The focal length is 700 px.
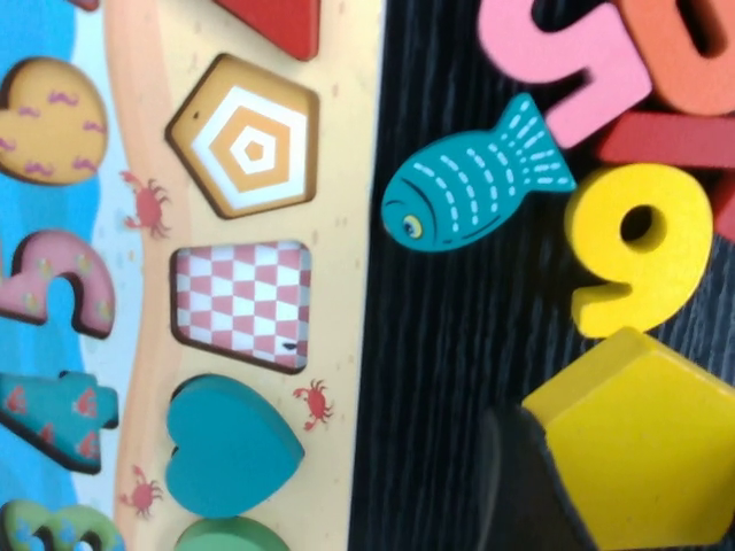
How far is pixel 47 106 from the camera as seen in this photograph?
0.538ft

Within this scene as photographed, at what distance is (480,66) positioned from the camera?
0.150m

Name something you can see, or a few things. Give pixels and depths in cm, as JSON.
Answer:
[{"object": "teal fish", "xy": [472, 183], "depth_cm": 14.7}, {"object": "teal heart", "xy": [230, 442], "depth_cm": 17.4}]

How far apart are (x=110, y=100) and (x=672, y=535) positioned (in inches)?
5.58

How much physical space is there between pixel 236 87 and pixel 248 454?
0.088m

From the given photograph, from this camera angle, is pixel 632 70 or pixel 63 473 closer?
pixel 632 70

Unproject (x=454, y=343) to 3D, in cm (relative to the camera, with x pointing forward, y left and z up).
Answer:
(17.0, -2.0, -1.5)

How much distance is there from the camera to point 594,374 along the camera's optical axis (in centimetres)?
11.1

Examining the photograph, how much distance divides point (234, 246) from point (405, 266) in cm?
4.2

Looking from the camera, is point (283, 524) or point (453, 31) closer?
point (453, 31)

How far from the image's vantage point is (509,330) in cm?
16.7

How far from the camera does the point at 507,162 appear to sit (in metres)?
0.145

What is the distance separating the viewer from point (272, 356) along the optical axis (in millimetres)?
175

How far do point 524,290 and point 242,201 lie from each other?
69mm

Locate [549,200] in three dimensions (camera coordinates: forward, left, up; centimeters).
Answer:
(15.7, -4.0, 1.8)

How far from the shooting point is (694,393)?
10.6 cm

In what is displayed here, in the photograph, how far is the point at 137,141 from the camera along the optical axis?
0.526ft

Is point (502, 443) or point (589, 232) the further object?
point (589, 232)
